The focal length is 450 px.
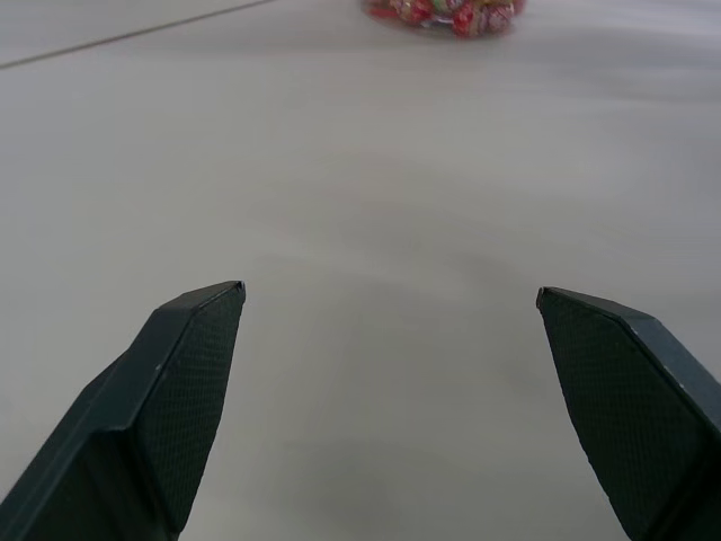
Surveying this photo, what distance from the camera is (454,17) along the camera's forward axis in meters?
0.326

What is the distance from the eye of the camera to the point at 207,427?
0.256 feet

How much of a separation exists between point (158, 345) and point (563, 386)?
0.250ft

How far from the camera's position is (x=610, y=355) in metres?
0.074

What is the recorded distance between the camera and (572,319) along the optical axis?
88 millimetres

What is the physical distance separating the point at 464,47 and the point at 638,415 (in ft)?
1.004

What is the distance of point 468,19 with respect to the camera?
322 millimetres

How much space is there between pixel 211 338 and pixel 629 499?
2.90 inches

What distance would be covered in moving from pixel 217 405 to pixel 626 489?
0.233ft

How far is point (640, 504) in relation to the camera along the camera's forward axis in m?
0.066

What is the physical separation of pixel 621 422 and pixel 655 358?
0.50 inches

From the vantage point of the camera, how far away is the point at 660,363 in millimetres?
64

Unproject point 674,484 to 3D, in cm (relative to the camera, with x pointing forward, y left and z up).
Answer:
(6.0, -4.3, -2.9)

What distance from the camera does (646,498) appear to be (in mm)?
65

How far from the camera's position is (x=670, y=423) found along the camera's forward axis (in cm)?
6.1

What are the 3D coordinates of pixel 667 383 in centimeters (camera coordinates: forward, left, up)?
(6.2, -4.3, -1.6)

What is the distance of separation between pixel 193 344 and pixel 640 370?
2.74 inches

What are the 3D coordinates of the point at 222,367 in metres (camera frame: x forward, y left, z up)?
(0.087, 0.027, -0.019)
